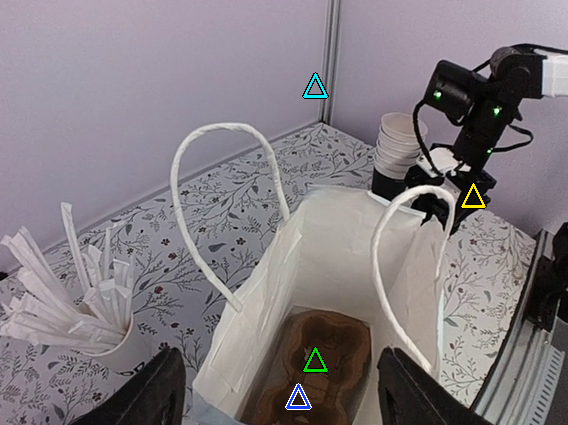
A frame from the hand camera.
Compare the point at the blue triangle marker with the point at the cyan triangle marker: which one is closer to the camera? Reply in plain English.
Between the point at the blue triangle marker and the point at the cyan triangle marker, the one closer to the camera is the point at the blue triangle marker.
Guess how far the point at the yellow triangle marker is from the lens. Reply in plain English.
The distance from the camera to the point at the yellow triangle marker is 38.0cm.
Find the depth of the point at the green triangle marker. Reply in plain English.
The estimated depth of the point at the green triangle marker from the camera is 39.6cm.
